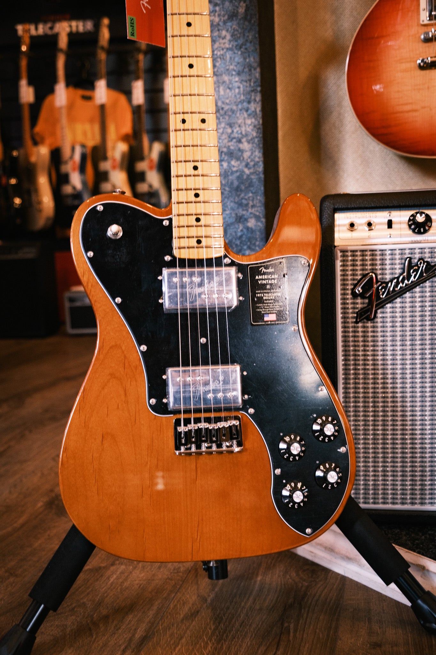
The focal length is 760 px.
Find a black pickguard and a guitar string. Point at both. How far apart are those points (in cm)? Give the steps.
Black pickguard: pixel (248, 348), depth ≈ 86.5 cm
Guitar string: pixel (173, 183), depth ≈ 87.0 cm
Offset in the image plane ≈ 20.7 cm
Depth offset = 87.0 − 86.5 = 0.5 cm
Straight-line distance = √(offset in the image plane² + depth offset²) = √(20.7² + 0.5²) = 20.7 cm
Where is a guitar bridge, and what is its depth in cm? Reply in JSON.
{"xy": [208, 435], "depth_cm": 84.4}
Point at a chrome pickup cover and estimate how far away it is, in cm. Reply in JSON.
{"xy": [204, 387], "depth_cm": 85.8}
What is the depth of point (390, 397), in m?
0.988
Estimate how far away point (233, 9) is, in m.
1.115
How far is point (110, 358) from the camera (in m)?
0.848
